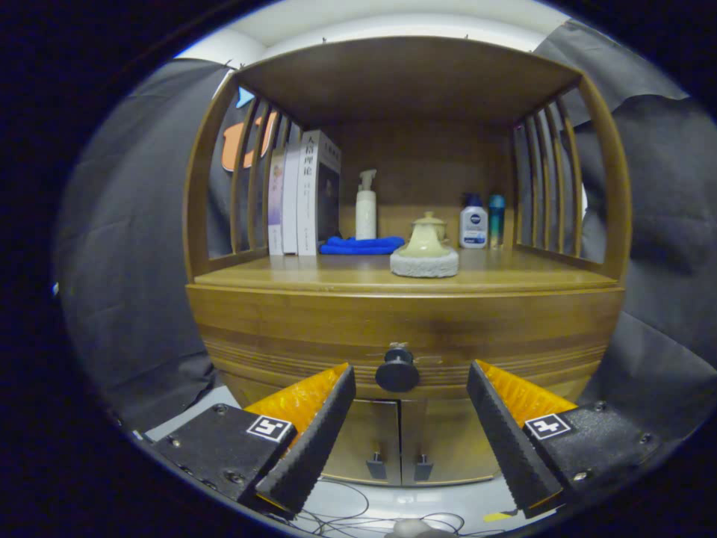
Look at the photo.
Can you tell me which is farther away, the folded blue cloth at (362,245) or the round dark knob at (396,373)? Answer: folded blue cloth
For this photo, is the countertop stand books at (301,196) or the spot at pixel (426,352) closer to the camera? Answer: spot at pixel (426,352)
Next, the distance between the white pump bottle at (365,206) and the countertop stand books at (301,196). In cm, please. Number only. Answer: 15.0
